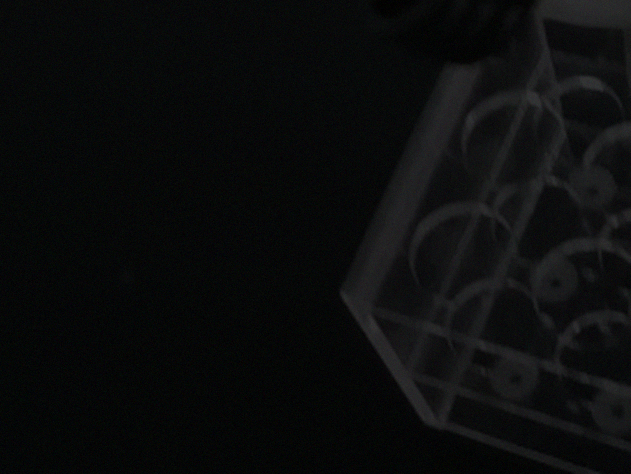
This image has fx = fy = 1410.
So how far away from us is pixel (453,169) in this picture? ~27.2 cm
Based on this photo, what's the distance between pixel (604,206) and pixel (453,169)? ~6.0 cm
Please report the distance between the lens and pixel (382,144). ~34.4 cm
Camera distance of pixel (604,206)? ~31.7 cm
